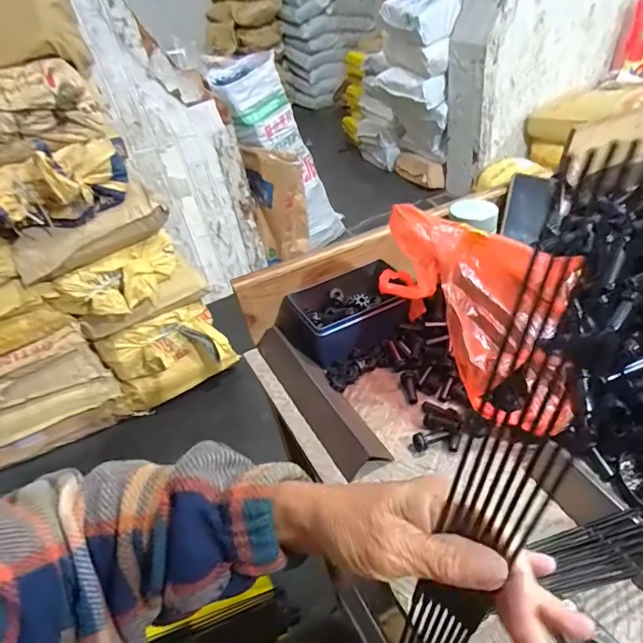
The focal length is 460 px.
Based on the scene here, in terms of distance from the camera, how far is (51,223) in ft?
4.66

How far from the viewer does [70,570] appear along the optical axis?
297 mm

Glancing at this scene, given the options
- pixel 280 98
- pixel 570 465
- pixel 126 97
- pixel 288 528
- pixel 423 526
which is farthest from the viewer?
pixel 280 98

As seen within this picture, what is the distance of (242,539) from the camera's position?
0.26 meters

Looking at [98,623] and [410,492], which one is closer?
[410,492]

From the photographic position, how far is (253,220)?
7.629 feet

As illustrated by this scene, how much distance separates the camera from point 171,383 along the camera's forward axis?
1.78m

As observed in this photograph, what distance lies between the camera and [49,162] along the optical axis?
1309mm

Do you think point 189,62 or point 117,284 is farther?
point 189,62

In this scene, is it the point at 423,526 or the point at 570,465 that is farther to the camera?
the point at 570,465

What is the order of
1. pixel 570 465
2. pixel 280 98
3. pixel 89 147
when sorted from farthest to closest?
1. pixel 280 98
2. pixel 89 147
3. pixel 570 465

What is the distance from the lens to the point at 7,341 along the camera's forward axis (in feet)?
4.96

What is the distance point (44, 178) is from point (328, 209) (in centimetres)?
164.0

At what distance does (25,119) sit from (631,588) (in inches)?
62.78

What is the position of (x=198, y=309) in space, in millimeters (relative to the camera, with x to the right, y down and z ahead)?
(-452, -37, 1793)

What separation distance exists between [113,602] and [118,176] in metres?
1.38

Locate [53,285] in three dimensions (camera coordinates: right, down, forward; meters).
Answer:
(-0.820, -0.105, 1.529)

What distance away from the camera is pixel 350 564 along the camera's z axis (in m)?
0.22

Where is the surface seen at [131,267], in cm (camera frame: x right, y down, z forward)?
(-60.3, -16.8, 156.8)

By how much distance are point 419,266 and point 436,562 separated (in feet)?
1.14

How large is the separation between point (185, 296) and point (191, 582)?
150.6cm

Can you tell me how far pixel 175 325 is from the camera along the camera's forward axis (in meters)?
1.73

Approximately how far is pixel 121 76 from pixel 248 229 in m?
0.76
